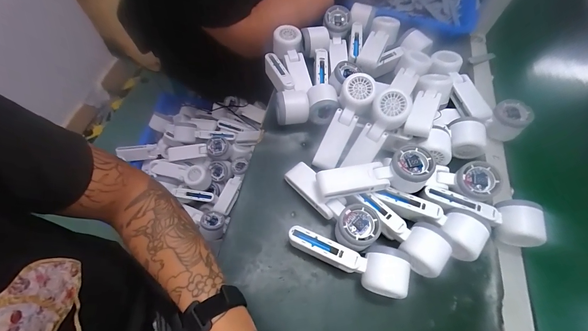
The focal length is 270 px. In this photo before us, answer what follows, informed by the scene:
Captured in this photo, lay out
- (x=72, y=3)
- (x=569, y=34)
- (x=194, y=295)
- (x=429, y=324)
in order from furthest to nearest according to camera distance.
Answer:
(x=72, y=3), (x=569, y=34), (x=429, y=324), (x=194, y=295)

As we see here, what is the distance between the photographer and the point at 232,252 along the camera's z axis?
394 millimetres

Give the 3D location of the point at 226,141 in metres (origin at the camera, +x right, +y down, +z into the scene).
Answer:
(-0.179, -0.063, 0.719)

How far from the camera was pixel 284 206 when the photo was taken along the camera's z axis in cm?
44.1

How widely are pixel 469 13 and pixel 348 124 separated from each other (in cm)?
46.0

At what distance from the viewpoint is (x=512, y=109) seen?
0.475 m

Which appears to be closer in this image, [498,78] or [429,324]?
[429,324]

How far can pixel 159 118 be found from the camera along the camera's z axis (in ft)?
2.682

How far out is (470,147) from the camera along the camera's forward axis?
0.452 metres

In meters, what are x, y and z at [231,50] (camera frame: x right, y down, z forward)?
(-0.150, -0.278, 0.656)

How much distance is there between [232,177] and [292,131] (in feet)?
1.001

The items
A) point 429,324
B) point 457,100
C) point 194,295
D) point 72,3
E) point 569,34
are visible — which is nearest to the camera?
point 194,295

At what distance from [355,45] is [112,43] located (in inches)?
52.82

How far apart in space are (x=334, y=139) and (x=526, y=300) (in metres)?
0.346

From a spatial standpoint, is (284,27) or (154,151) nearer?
(284,27)

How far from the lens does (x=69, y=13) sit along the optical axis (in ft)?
3.463

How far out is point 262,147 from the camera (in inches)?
18.17

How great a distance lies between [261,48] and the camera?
25.06 inches

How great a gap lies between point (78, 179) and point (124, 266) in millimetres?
201

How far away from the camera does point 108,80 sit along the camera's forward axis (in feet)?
4.222

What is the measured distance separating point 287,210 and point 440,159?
0.260 metres

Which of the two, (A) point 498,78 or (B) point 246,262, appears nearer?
(B) point 246,262

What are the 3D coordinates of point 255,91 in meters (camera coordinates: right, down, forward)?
(-0.121, -0.230, 0.851)
